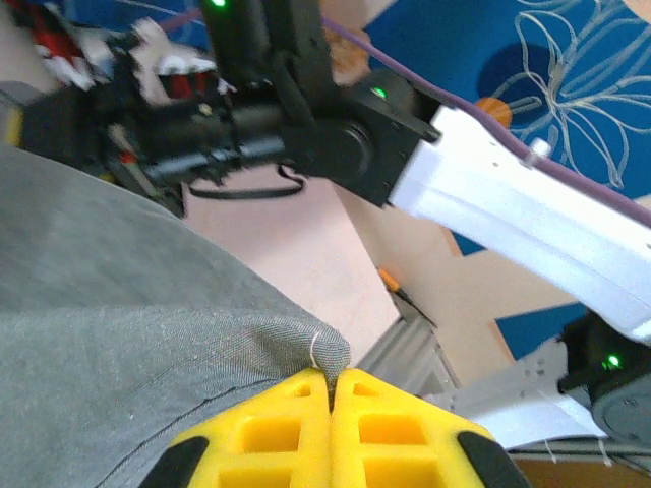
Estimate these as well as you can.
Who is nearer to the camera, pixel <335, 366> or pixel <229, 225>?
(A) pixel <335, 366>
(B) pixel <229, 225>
A
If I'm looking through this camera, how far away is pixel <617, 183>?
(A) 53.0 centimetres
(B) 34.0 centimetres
A
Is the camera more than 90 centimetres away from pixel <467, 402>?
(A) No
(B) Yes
A
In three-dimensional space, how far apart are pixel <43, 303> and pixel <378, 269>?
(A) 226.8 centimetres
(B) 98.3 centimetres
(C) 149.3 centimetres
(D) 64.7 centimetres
D
